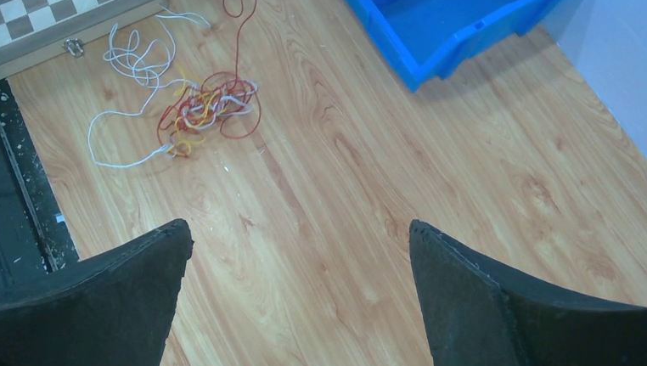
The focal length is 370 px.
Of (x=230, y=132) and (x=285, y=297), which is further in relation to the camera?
(x=230, y=132)

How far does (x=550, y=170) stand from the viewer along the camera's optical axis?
485 millimetres

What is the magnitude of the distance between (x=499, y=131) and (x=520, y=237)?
0.142 metres

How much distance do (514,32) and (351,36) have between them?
0.235 m

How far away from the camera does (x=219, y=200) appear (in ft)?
1.512

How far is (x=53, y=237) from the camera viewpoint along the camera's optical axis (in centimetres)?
44.6

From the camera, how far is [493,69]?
516 mm

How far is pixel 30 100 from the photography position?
0.483 m

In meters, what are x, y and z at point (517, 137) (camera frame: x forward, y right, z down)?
(0.494, 0.259, -0.061)

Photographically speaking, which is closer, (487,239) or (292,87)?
(487,239)

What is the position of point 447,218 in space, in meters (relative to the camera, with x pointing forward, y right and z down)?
(0.466, 0.156, 0.045)

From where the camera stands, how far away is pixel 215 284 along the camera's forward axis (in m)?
0.438

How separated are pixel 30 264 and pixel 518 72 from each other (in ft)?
2.260

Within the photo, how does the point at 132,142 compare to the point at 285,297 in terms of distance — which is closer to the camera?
the point at 285,297

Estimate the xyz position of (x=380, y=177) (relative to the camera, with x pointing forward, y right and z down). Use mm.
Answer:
(475, 74, -8)

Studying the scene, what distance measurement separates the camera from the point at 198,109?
0.488 metres

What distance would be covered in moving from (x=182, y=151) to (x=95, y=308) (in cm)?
41.9

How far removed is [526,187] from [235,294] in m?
0.394

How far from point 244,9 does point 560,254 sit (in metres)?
0.537

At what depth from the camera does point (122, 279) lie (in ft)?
0.308

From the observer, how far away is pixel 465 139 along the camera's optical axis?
1.611 ft
